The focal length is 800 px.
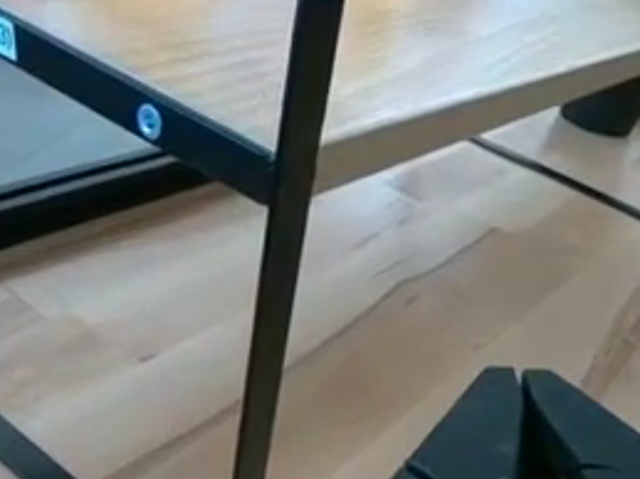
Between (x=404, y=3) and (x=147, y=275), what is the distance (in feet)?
0.452

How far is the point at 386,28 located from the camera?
10.04 inches

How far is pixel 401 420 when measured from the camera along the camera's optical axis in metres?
0.260

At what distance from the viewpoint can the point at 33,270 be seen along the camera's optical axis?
31.4 cm

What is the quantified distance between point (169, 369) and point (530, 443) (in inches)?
7.96

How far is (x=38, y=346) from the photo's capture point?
28.0 centimetres

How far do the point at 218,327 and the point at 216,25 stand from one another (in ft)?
0.387

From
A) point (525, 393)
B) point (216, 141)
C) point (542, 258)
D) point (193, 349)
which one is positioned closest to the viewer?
point (525, 393)

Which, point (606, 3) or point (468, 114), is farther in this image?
point (606, 3)

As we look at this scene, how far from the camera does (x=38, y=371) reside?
270 millimetres

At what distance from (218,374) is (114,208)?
0.139 metres

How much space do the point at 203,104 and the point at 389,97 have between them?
53mm

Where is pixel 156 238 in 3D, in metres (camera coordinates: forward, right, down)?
(0.334, -0.064, 0.000)

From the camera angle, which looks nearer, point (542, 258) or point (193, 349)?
point (193, 349)

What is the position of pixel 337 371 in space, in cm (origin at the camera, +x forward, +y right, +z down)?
(27.8, 0.7, 4.6)

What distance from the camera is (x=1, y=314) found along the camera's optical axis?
0.957ft

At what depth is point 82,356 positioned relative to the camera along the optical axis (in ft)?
0.907

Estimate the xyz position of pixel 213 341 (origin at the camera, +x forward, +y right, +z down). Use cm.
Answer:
(28.6, -3.6, 3.6)

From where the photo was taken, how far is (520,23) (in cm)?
29.5

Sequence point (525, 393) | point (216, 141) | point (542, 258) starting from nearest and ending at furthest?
point (525, 393) → point (216, 141) → point (542, 258)

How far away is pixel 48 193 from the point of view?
1.211 ft

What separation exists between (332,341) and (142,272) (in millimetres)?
78

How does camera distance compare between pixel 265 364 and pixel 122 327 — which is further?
pixel 122 327
